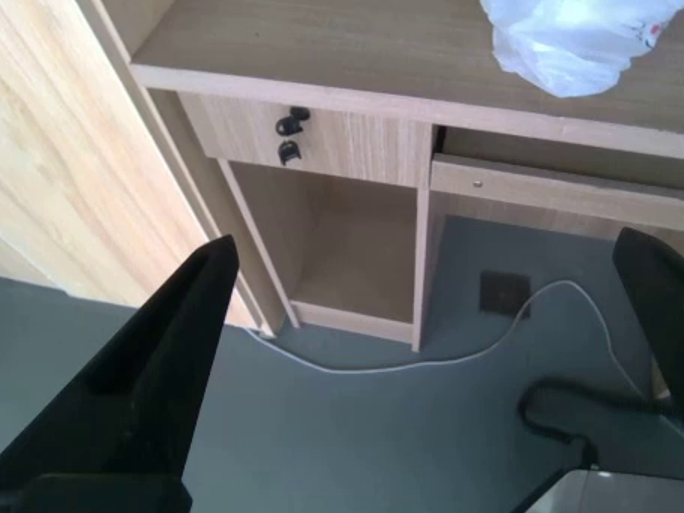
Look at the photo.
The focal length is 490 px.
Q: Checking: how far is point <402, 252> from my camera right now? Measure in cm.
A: ~108.7 cm
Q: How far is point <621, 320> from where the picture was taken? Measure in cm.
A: ~108.0 cm
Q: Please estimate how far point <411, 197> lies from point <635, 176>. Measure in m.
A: ~0.658 m
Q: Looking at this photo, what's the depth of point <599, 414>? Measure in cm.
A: ~97.7 cm
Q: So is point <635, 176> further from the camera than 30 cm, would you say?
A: Yes
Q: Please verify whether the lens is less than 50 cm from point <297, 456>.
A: No
